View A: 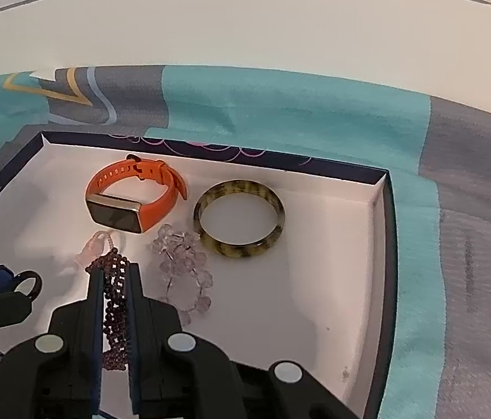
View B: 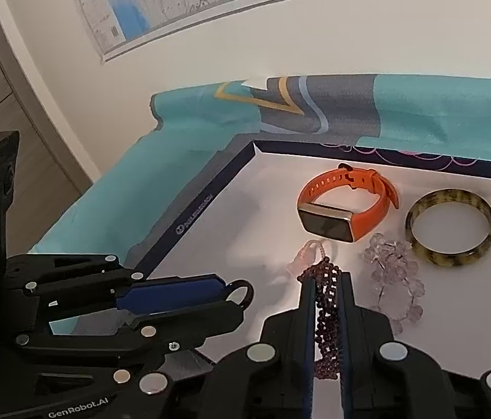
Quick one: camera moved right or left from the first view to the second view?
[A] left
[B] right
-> [A]
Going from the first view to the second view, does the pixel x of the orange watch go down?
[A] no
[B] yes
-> [A]
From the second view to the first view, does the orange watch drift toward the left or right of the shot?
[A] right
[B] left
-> [B]
